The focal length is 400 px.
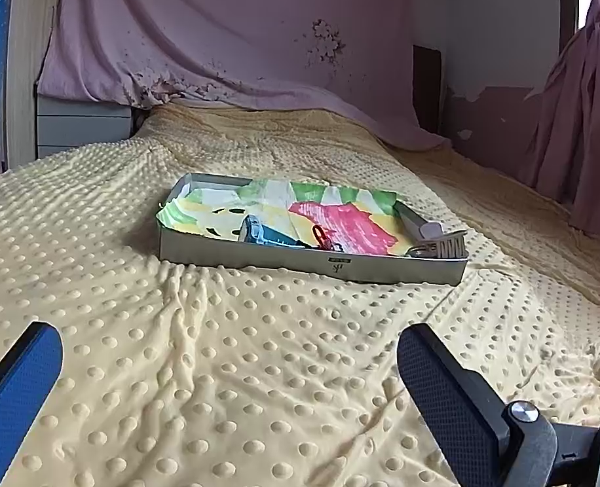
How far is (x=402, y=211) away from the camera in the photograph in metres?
0.632

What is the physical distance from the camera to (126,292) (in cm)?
31.3

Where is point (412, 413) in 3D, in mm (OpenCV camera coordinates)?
(79, 113, 247)

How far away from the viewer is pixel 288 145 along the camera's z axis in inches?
44.82

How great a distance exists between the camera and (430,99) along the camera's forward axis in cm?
192.5

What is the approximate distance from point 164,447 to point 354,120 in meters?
1.441

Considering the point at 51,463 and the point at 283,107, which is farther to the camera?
the point at 283,107

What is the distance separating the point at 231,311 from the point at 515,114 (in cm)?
153.6

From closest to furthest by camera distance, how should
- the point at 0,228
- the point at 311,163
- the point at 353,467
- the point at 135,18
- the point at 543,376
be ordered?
the point at 353,467 → the point at 543,376 → the point at 0,228 → the point at 311,163 → the point at 135,18

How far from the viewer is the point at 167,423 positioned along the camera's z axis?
21.2 cm

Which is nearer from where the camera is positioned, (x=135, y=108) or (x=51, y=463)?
(x=51, y=463)

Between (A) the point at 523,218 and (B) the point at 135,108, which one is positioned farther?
(B) the point at 135,108

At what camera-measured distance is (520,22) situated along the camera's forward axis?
1290 mm

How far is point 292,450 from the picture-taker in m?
0.209

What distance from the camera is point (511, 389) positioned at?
287mm

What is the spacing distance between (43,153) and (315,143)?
1.092 m

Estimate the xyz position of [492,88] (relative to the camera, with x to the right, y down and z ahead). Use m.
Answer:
(0.884, -0.655, 1.554)

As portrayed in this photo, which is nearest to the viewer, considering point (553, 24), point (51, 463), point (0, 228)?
point (51, 463)

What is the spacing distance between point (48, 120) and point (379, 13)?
162.6cm

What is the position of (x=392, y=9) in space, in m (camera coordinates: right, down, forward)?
(0.518, -1.159, 1.768)

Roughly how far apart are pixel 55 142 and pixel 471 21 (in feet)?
6.510

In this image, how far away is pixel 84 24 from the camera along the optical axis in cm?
130.7

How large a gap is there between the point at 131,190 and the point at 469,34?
1842mm
